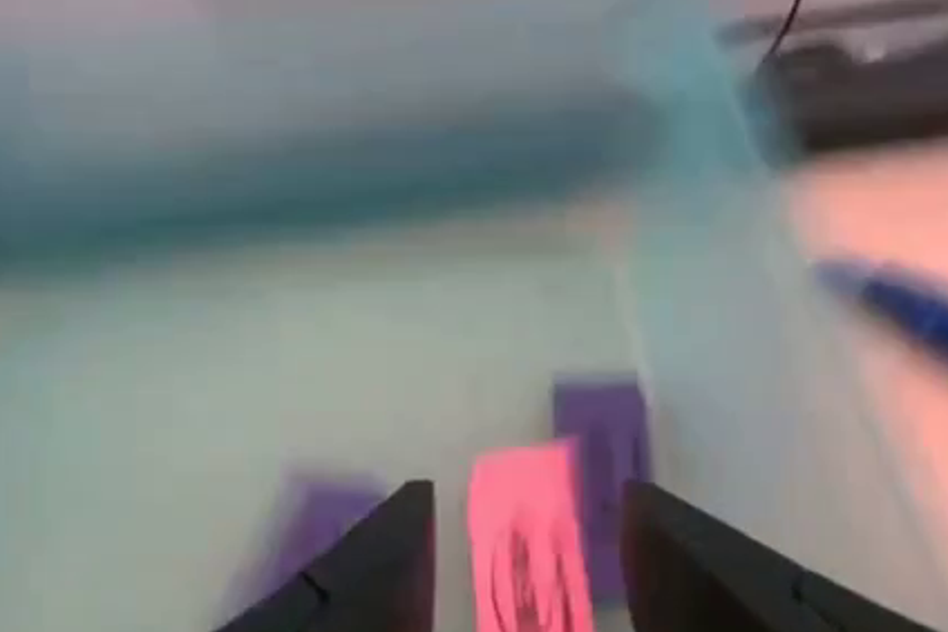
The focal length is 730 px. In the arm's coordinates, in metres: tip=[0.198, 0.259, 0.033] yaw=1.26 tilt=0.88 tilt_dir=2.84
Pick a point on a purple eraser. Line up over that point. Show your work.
Purple eraser: pixel (600, 407)
Going straight down, the gripper lands at: (517, 591)
Gap right in the picture ≈ 0.019 m
Gap up in the picture ≈ 0.036 m
Picture right, in the arm's axes = (cos(yaw), sin(yaw)) = (cos(1.26), sin(1.26)) = (0.306, 0.952)
Picture up, in the arm's axes = (-sin(yaw), cos(yaw)) = (-0.952, 0.306)
Move = gap right * picture right + gap up * picture up = 0.019 * (0.306, 0.952) + 0.036 * (-0.952, 0.306) = (-0.028, 0.029) m
New position = tip + move = (0.198, 0.259) + (-0.028, 0.029) = (0.170, 0.288) m
Distance to move = sqrt((-0.028)^2 + 0.029^2) = 0.040 m
Already lined up (within 0.02 m)? 0.040 >= 0.02, so no
